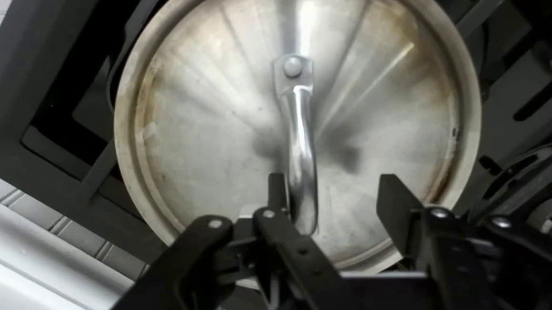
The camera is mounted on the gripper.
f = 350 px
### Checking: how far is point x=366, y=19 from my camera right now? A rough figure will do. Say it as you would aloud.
one hundred sixty-five millimetres

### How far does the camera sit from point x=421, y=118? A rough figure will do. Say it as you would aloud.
one hundred eighty-three millimetres

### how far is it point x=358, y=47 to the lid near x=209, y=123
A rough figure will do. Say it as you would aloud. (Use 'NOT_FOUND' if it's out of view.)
eighty-three millimetres

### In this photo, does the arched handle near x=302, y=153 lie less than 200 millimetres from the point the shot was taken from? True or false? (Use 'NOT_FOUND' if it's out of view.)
true

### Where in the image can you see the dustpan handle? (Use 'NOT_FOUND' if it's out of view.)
NOT_FOUND

